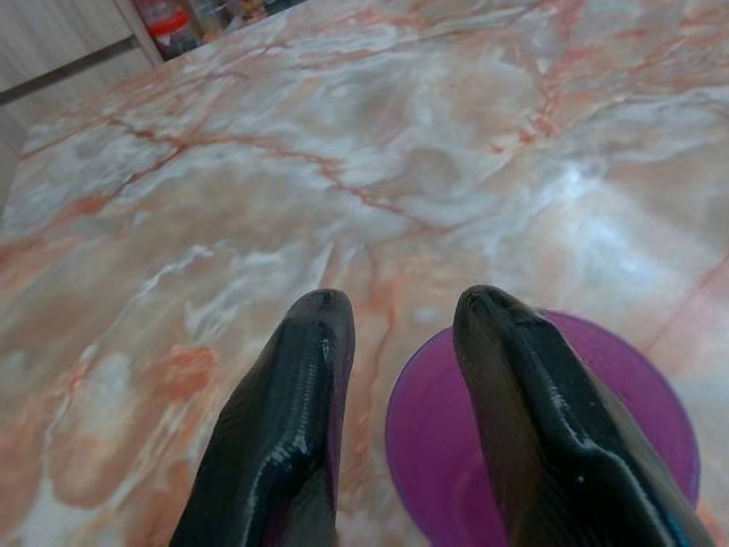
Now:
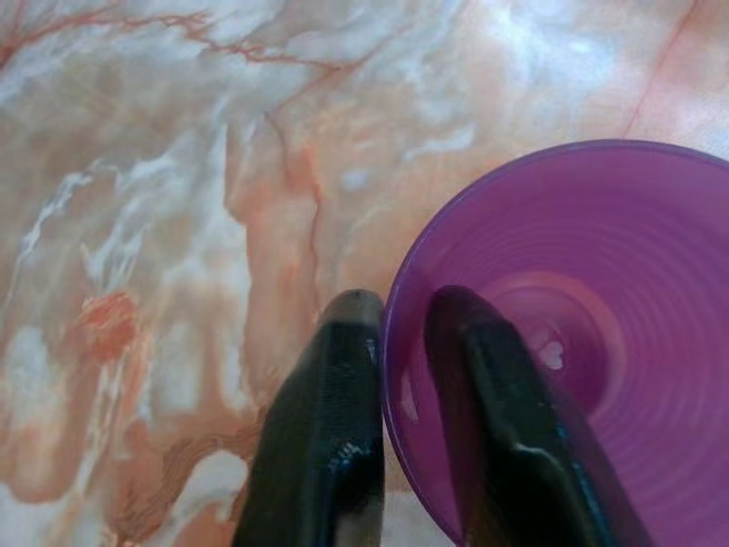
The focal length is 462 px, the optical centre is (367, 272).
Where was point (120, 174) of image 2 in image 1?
[236, 257]
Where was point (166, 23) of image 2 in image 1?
[308, 159]
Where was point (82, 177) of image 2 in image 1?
[206, 250]
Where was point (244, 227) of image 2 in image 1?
hidden
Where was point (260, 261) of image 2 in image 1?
hidden
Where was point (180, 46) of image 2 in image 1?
[314, 178]
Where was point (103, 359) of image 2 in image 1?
[173, 397]
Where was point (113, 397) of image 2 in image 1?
[170, 432]
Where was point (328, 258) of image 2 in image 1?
[386, 371]
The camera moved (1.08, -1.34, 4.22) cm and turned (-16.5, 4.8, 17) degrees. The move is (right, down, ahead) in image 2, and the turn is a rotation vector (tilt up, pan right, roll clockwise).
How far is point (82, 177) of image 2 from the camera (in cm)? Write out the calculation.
In image 1: (206, 250)
Lens distortion: small
With the camera's turn undone = (206, 250) rotated by (16.5, -4.8, -17) degrees = (134, 169)
Shift in x = 134 - 82 = 52 px
Pixels from centre = 134 - 367 = -233 px
Depth = (focal length × move right - pixels from centre × move ahead) / shift = (462 × 1.08 - (-233) × 4.22) / 52 = (498.96 - (-983.26)) / 52 = 1482.22 / 52 = 28.5 cm
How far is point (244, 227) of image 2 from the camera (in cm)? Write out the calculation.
In image 1: hidden, so can't triangulate
Depth by eye ≈ 21.9 cm
